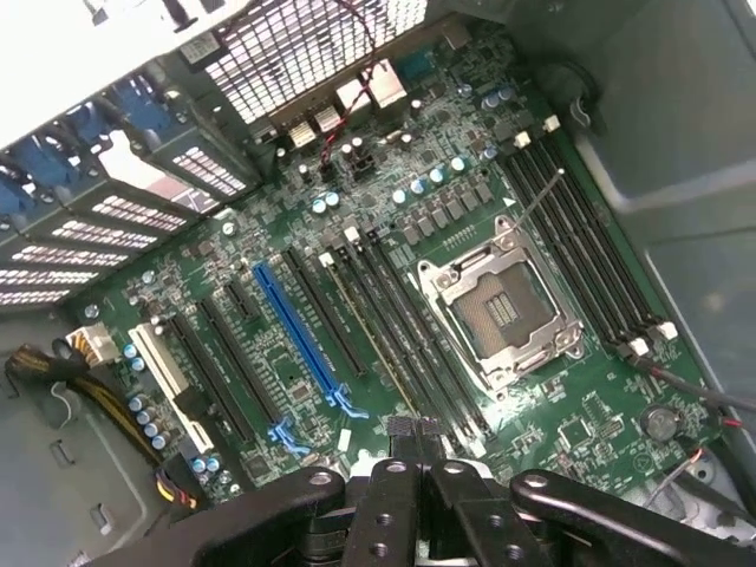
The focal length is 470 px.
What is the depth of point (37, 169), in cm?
16.7
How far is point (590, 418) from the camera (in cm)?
29.4
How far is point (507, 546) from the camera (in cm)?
7.5
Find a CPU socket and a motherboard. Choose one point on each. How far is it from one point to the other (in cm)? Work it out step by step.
CPU socket: pixel (504, 315), depth ~ 29.0 cm
Motherboard: pixel (440, 268), depth ~ 28.9 cm
Difference across the image ~ 5.0 cm
Depth difference = 29.0 - 28.9 = 0.1 cm
Distance = sqrt(difference across the image**2 + depth difference**2) = sqrt(5.0**2 + 0.1**2) = 5.0 cm
